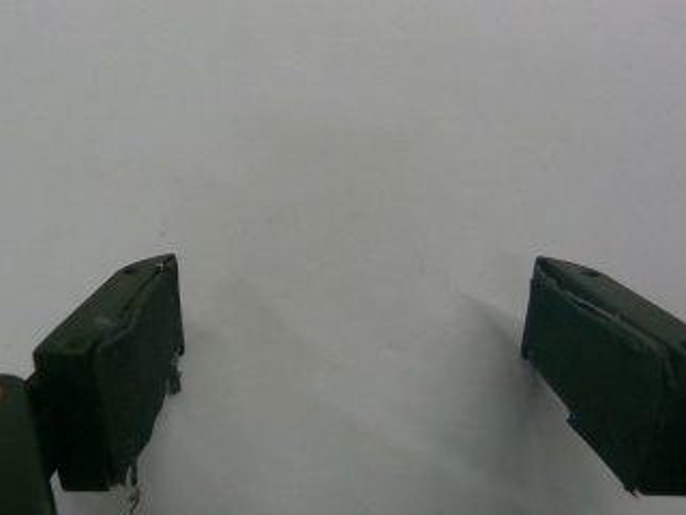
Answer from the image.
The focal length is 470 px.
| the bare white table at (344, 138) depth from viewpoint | 143 millimeters |
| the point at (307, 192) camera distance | 132 millimeters |
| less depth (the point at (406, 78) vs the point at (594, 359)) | The point at (594, 359) |
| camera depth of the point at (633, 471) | 68 millimeters |
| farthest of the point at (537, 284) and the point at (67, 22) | The point at (67, 22) |
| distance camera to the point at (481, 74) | 163 millimeters |
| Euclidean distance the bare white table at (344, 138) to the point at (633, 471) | 108 millimeters |
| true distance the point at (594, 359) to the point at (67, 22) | 188 millimeters |
